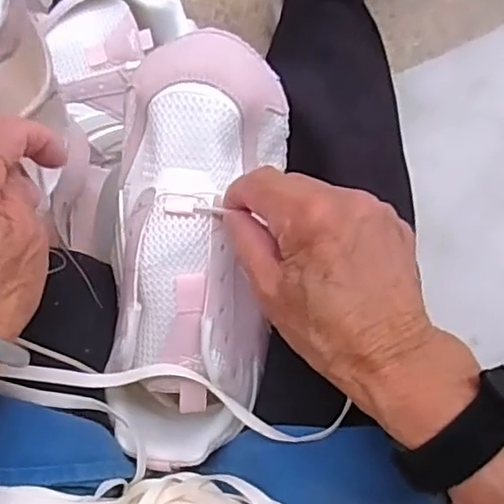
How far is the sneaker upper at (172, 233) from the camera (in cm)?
36.2
